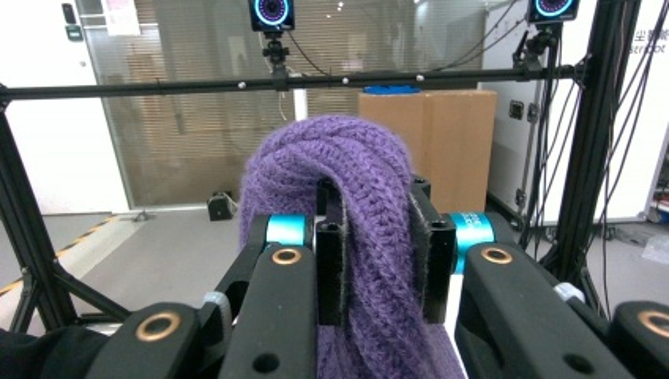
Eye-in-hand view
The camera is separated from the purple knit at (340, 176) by 9.4 cm.
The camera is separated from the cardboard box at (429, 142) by 184.9 cm.
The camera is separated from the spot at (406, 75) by 113.6 cm.
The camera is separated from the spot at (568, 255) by 130.4 cm.
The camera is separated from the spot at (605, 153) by 117.3 cm.
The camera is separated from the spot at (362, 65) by 236.6 cm.
